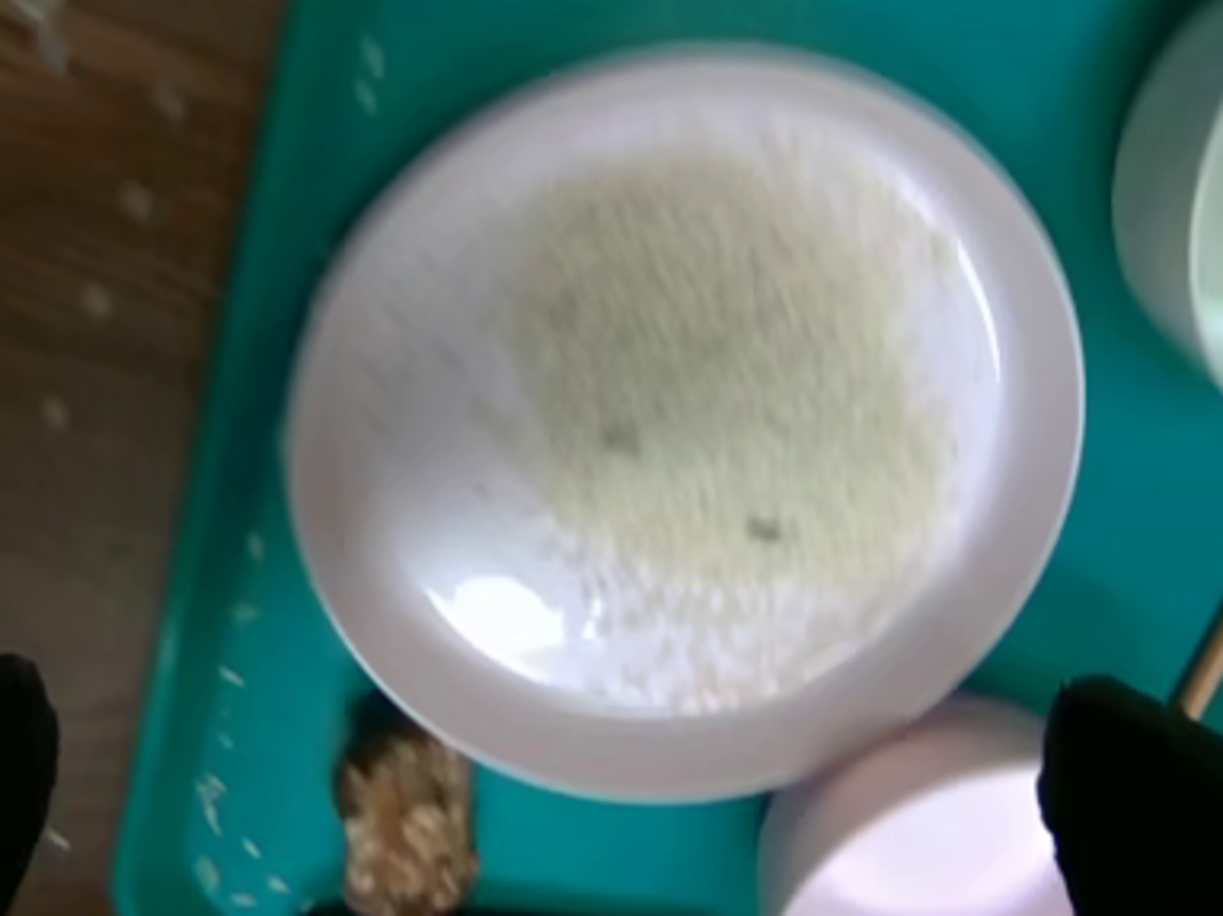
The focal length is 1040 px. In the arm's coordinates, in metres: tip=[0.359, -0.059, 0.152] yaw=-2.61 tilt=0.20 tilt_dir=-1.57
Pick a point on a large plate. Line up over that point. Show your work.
Large plate: at (694, 422)
Spot straight below the gripper: (483, 309)
Gap right in the picture: about 0.050 m
Gap up in the picture: about -0.027 m
Picture right, in the arm's axes = (cos(yaw), sin(yaw)) = (cos(-2.61), sin(-2.61)) = (-0.862, -0.507)
Picture up, in the arm's axes = (-sin(yaw), cos(yaw)) = (0.507, -0.862)
Move = gap right * picture right + gap up * picture up = 0.050 * (-0.862, -0.507) + (-0.027) * (0.507, -0.862) = (-0.057, -0.002) m
New position = tip + move = (0.359, -0.059) + (-0.057, -0.002) = (0.302, -0.061) m
Distance to move = sqrt((-0.057)^2 + (-0.002)^2) = 0.057 m
Lined up to begin with (within 0.02 m)? 0.057 >= 0.02, so no
